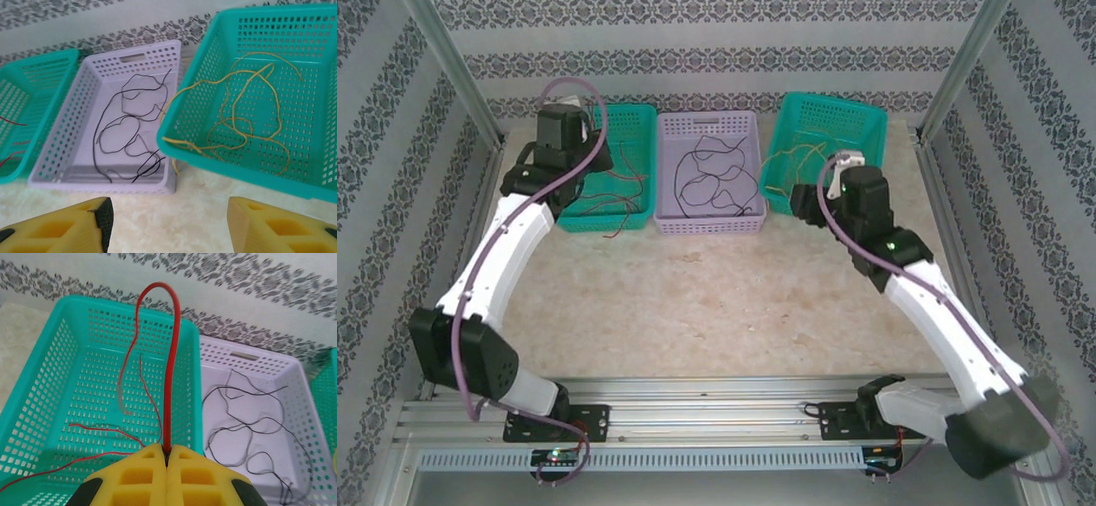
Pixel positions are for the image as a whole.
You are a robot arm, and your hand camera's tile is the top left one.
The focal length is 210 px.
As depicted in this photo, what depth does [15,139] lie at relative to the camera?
0.548 metres

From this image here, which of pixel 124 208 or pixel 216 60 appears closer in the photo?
pixel 124 208

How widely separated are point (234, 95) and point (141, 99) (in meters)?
0.216

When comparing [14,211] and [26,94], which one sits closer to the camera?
[14,211]

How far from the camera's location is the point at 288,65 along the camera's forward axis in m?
0.438

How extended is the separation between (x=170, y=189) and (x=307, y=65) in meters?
0.378

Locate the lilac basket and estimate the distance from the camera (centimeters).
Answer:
(68, 142), 44.5 centimeters

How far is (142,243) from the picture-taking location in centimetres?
33.0

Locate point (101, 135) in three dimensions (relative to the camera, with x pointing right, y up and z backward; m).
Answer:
(-0.155, -0.015, -0.476)

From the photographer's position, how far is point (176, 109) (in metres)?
0.328

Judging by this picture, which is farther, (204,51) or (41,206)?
(41,206)

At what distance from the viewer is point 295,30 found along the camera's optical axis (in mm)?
402

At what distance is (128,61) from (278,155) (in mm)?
396

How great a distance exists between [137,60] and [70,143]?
25.0 centimetres

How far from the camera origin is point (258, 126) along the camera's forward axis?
1.254 feet

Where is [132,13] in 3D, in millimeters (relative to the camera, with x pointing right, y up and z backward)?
(-83, 261, -469)

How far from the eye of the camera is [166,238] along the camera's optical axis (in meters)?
0.325

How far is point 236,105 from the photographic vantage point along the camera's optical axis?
41.8 centimetres
